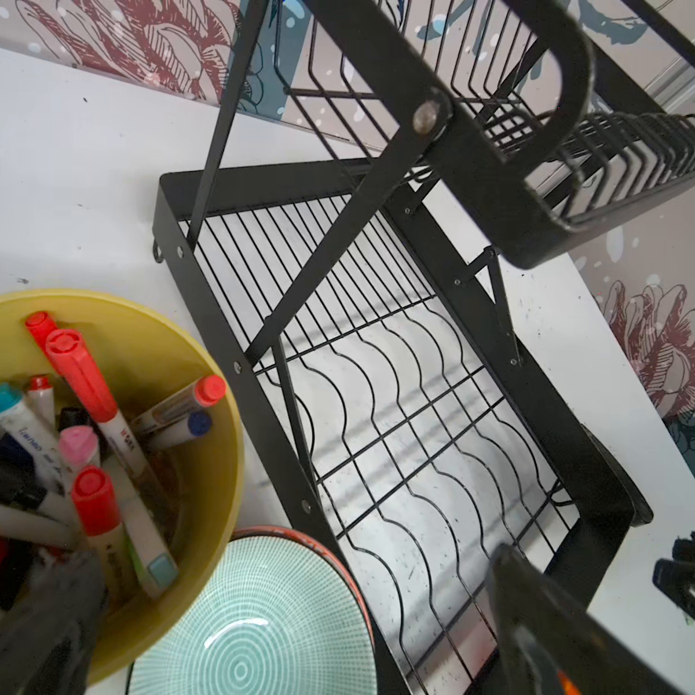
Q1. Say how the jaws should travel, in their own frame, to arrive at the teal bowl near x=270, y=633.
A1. 0.4 inches left, 5.7 inches down, 2.5 inches forward

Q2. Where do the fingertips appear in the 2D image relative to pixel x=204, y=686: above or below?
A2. above

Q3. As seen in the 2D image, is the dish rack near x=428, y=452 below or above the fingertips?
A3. above

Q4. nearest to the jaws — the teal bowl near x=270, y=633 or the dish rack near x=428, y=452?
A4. the teal bowl

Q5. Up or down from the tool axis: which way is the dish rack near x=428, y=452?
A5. down

